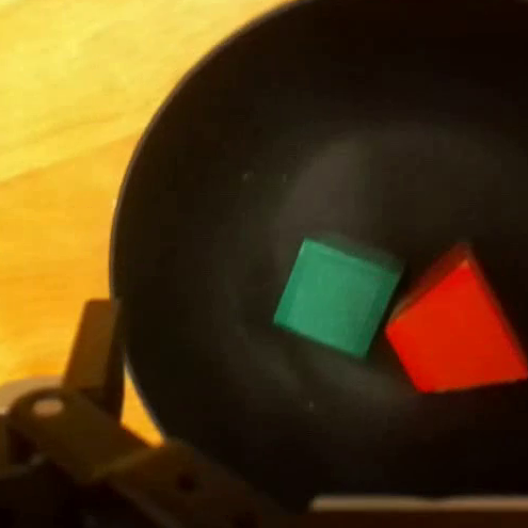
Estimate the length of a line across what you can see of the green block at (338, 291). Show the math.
Physical size ≈ 3.5 cm
Edges: (318, 343), (356, 247)
Apparent size = sqrt((356 - 318)^2 + (343 - 247)^2) = 103 px
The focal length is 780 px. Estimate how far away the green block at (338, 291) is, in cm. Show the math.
Distance from the camera = focal length * physical size / apparent size = 780 * 3.5 / 103 = 26.5 cm
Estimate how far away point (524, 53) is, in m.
0.22
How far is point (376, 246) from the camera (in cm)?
27.9
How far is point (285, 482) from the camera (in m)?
0.27
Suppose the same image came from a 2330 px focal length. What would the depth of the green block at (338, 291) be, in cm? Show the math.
Distance from the camera = focal length * physical size / apparent size = 2330 * 3.5 / 103 = 79.2 cm
